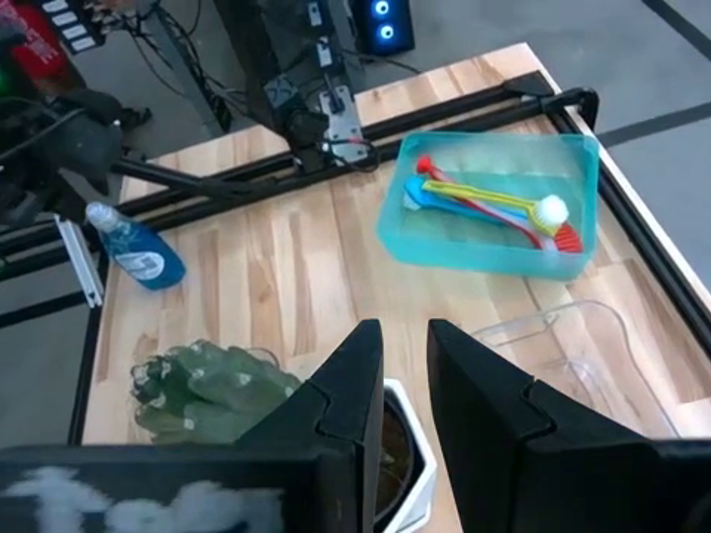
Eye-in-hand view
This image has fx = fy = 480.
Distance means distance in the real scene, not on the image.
(1) Can you measure the spot at pixel (24, 283) to the spot at pixel (175, 70)? Reply in plain English.
Solution: Roughly 115 cm.
(2) Tell me how far into the scene the spot at pixel (338, 51) sits, measured from the camera. Reply in plain English.
Solution: 184 cm.
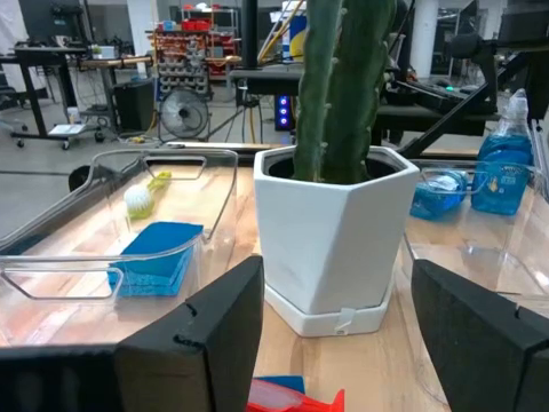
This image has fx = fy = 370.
(3) Can you measure the spot at pixel (36, 54) to the cactus at (339, 85)? Reply in plain English.
Solution: Roughly 350 cm.
(4) Tell me how far into the scene the spot at pixel (509, 239) sits, measured from the camera. Reply in plain English.
Solution: 46 cm.
